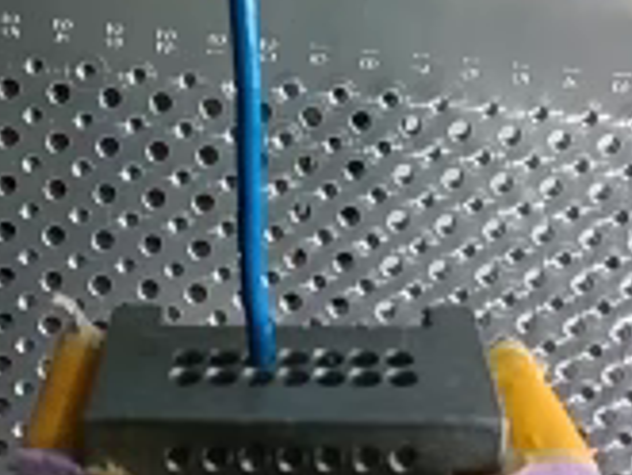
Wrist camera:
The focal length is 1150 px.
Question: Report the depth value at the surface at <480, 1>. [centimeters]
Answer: It's roughly 44.5 cm from the lens.

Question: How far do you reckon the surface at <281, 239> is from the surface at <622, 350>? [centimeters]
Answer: Best guess: 15.4 cm.

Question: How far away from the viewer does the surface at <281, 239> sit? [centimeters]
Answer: 47.6 cm from the camera.

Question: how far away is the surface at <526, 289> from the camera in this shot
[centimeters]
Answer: It's 48.8 cm away.

